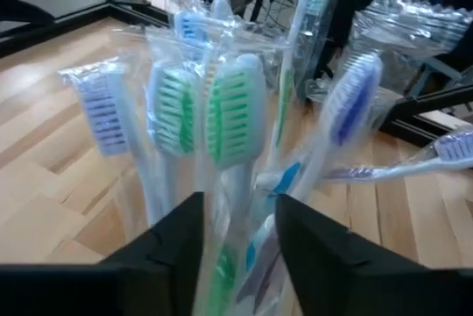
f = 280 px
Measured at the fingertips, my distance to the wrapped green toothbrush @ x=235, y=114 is 3.9 cm.
